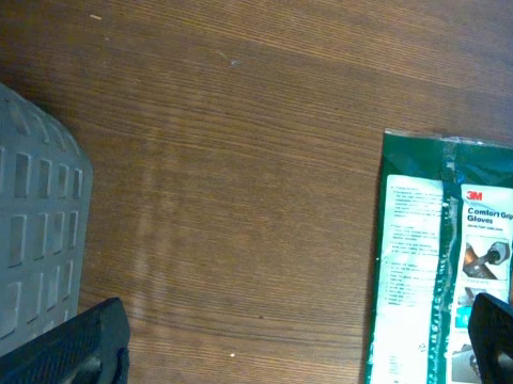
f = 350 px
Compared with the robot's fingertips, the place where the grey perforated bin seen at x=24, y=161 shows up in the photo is higher.
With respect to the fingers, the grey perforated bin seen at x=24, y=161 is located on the left.
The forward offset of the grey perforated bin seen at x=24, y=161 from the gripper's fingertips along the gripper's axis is 11.6 centimetres.
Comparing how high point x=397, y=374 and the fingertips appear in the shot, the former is lower.
